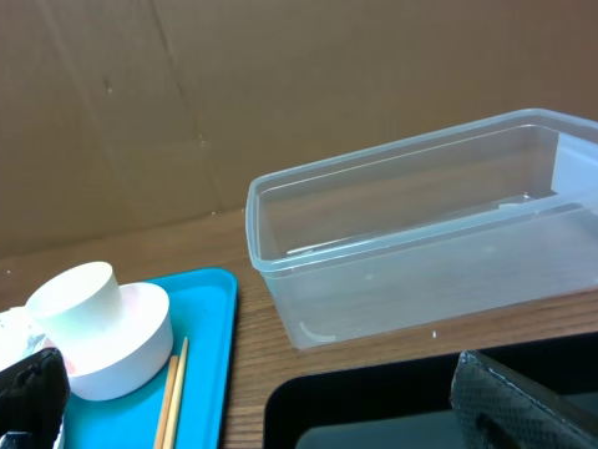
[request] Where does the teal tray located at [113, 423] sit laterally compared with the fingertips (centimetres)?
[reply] left: 11.8
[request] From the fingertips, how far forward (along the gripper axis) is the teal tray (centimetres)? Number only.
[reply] 15.7
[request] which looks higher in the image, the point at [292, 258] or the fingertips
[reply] the point at [292, 258]
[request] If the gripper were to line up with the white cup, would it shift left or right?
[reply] left
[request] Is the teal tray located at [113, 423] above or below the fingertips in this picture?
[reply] below
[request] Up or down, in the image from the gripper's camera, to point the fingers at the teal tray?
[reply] down
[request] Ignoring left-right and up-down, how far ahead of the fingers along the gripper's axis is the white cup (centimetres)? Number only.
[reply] 19.5
